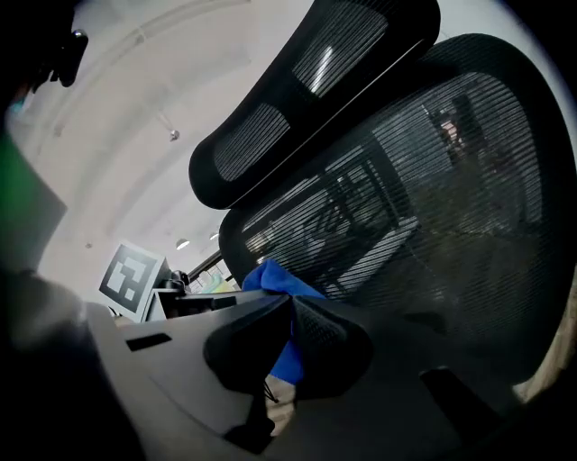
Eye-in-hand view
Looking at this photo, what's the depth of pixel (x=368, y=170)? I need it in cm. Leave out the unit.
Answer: 11.2
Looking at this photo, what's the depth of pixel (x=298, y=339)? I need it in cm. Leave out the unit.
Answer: 8.7
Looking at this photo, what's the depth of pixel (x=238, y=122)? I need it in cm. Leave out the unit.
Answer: 15.8
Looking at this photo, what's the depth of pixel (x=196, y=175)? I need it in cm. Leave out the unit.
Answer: 17.9
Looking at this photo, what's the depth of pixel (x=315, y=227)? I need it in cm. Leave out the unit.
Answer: 15.6
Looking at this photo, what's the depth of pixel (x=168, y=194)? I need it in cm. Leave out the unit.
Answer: 300.5
